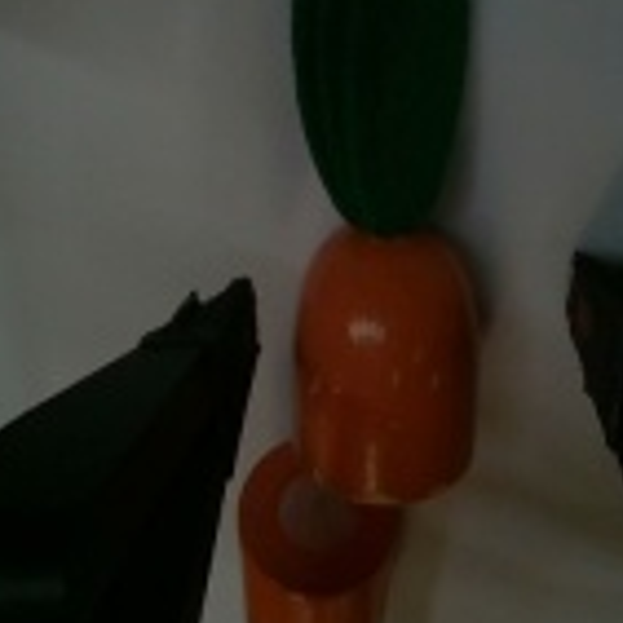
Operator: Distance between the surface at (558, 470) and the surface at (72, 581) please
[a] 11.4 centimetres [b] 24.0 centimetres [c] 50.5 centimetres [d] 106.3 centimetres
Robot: [a]
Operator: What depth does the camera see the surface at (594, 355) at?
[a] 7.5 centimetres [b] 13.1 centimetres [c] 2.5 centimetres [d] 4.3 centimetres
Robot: [b]
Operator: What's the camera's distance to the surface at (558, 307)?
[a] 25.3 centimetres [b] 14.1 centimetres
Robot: [b]
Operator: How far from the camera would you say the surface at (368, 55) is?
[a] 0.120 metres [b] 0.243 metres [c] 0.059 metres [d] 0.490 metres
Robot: [a]
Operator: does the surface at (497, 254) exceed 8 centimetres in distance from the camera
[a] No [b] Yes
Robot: [b]
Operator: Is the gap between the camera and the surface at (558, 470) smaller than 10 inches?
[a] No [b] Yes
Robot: [b]
